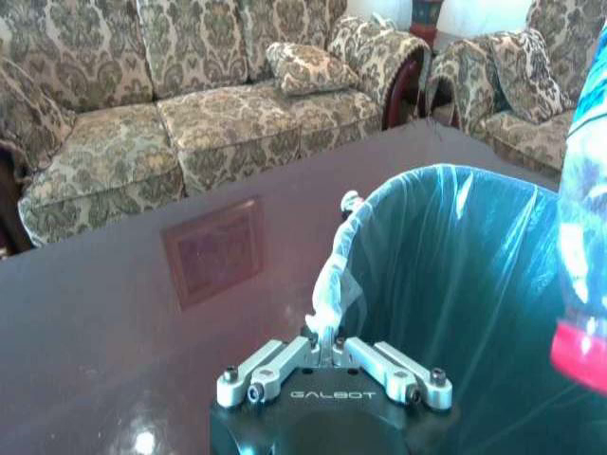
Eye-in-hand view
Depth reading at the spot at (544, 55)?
Approximately 168.7 cm.
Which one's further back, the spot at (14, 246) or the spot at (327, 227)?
The spot at (14, 246).
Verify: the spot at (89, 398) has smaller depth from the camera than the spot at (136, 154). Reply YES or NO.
YES.
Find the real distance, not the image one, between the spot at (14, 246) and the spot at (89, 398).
Approximately 89.4 cm.
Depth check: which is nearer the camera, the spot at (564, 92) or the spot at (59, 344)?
The spot at (59, 344).
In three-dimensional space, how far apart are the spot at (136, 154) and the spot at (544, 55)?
Approximately 210.1 cm.
